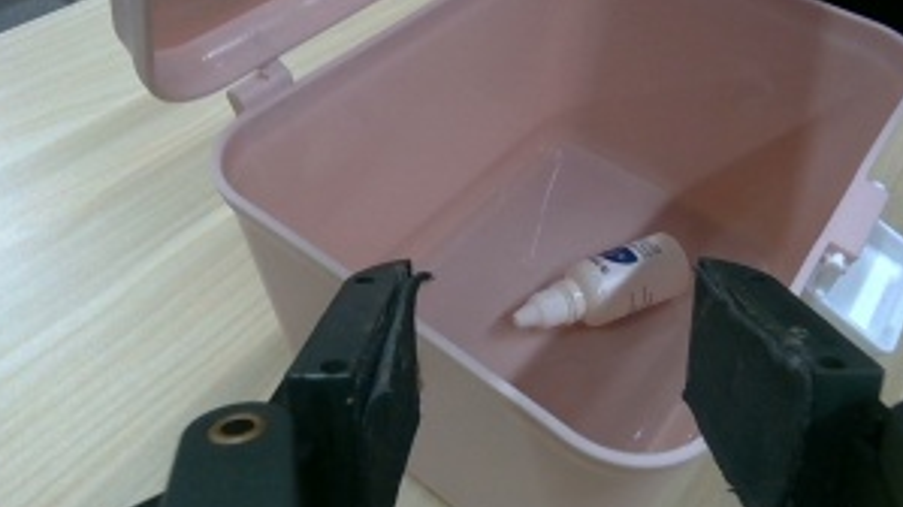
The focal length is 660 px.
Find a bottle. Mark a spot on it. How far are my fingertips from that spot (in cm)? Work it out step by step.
Where the fingertips would meet: at (560, 306), depth ≈ 11.4 cm
Bottle: at (629, 276), depth ≈ 29.5 cm
Ahead = object depth − fingertip depth = 29.5 − 11.4 = 18.1 cm
Right of the fingertips ≈ 4.7 cm
Down from the fingertips ≈ -0.2 cm
Straight-line distance = √(ahead² + right² + down²) = √(18.1² + 4.7² + (-0.2)²) = 18.7 cm
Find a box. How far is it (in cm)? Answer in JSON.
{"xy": [626, 95], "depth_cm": 33.2}
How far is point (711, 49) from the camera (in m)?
0.29
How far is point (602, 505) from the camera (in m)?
0.17
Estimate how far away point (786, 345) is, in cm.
7.7
